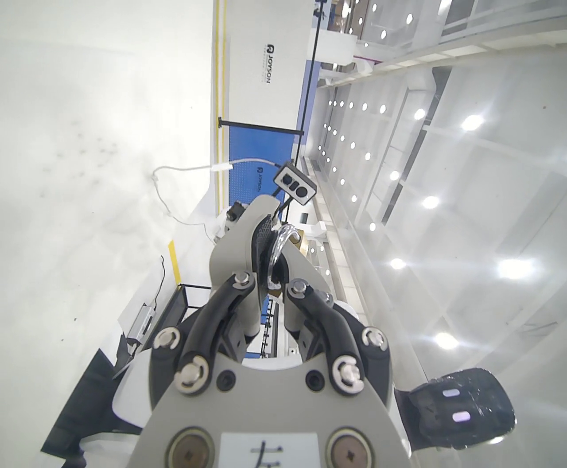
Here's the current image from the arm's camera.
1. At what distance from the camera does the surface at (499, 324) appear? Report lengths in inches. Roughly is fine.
around 78 in
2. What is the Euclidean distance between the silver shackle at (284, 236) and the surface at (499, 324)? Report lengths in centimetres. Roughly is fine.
around 309 cm
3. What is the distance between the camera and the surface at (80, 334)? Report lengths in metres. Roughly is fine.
around 0.27 m
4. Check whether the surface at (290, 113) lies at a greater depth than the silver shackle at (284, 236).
yep
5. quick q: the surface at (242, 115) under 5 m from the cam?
yep
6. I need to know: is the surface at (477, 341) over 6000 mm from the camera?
nope
